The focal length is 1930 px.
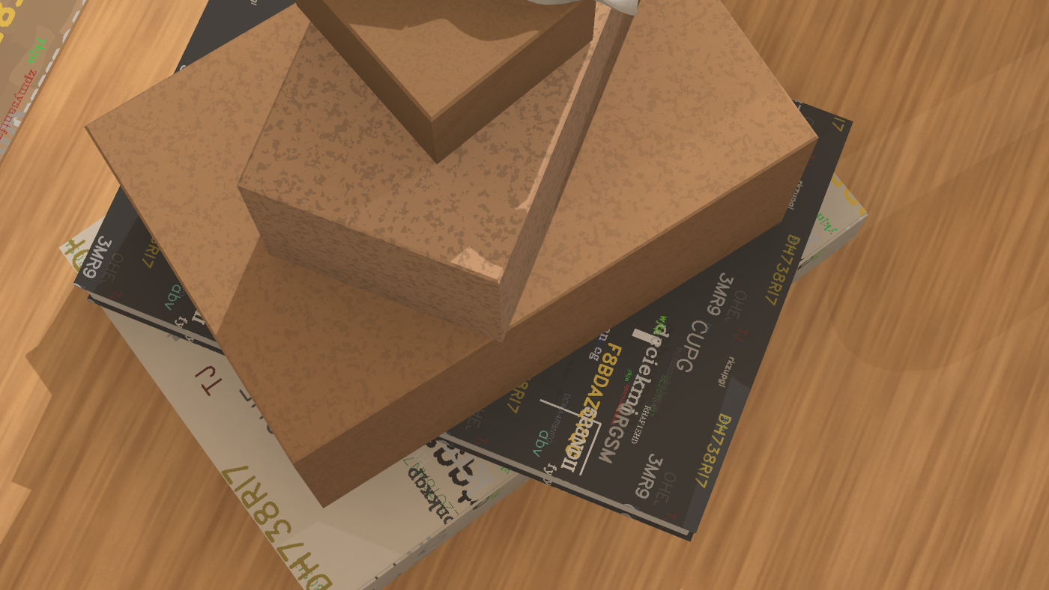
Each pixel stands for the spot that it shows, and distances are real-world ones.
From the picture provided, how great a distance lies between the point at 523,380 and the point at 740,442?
0.101 m

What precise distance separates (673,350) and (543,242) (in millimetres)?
103

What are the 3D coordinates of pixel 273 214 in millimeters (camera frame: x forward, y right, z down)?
(536, -69, -22)

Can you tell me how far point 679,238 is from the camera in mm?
610

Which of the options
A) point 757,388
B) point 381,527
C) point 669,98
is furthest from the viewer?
point 757,388

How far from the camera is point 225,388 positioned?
0.694 metres

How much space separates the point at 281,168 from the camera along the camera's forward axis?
52.1 cm

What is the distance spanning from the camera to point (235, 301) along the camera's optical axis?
58.4cm

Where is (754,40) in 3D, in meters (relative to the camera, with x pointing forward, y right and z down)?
(0.761, 0.090, -0.100)

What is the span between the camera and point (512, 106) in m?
0.525

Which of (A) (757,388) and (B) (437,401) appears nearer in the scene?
(B) (437,401)

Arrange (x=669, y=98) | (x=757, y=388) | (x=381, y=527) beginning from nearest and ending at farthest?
(x=669, y=98)
(x=381, y=527)
(x=757, y=388)

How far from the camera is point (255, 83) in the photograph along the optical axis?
60.2 cm

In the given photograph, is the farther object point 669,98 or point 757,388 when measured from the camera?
point 757,388

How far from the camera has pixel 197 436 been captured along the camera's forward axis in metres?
0.690

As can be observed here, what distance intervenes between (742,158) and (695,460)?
0.396 feet

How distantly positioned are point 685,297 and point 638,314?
0.71 inches

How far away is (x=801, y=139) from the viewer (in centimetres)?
59.7

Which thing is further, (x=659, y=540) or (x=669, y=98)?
(x=659, y=540)

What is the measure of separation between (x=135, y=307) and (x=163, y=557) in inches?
3.84

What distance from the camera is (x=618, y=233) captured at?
1.934 feet

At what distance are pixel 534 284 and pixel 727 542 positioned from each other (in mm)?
173

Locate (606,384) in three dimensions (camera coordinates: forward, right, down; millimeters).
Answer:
(671, 28, 31)
